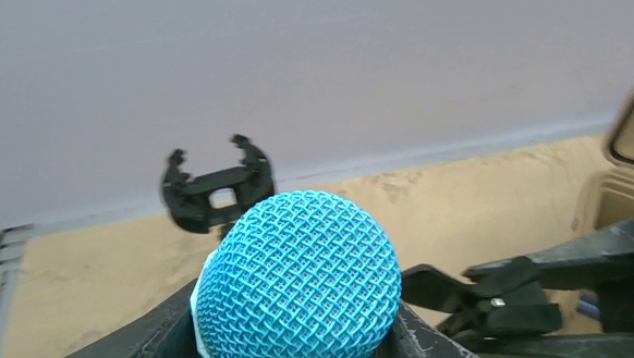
The range from the camera to the spot at (331, 248) is 10.0cm.
The range from the camera to the spot at (480, 145) is 73.5cm.
From the spot at (480, 145) to the spot at (497, 301) it is 57.1cm.
The range from the camera to the spot at (84, 222) is 66.0cm.
Of the spot at (7, 257) and the spot at (515, 124), the one sitting further away is the spot at (515, 124).
Along the camera's viewing axis, the spot at (497, 301) is 20.3cm out.
From where the picture was taken, the spot at (39, 317) is about 55.8cm away.
